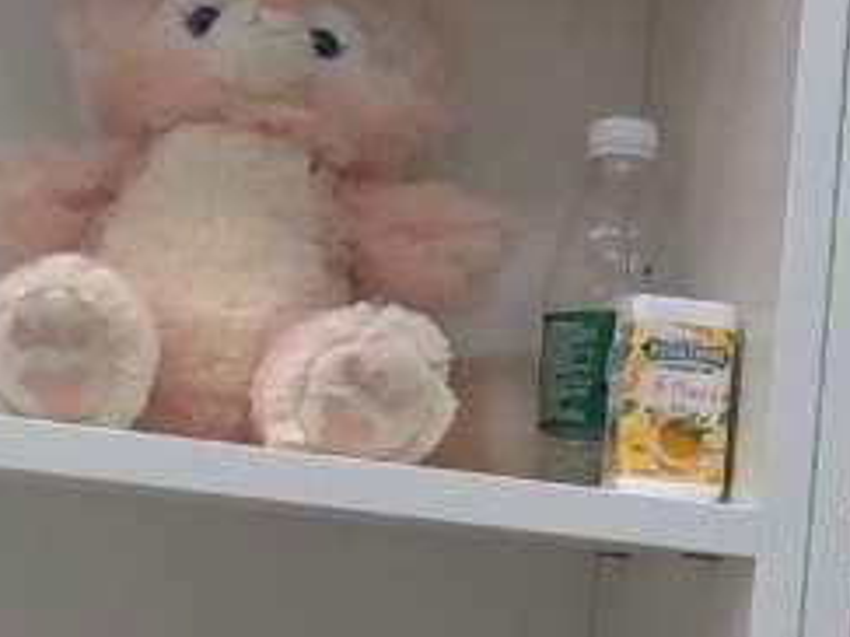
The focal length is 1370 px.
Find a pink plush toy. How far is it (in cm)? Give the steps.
Pixel: (194, 253)
Edges: (26, 151), (495, 207)
Apparent size = sqrt((495 - 26)^2 + (207 - 151)^2) = 472 px
Real size ≈ 20.8 cm
Depth = focal length * real size / apparent size = 1370 * 20.8 / 472 = 60.4 cm
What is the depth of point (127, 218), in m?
0.590
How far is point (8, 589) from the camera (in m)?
0.693
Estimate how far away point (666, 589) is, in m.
0.598
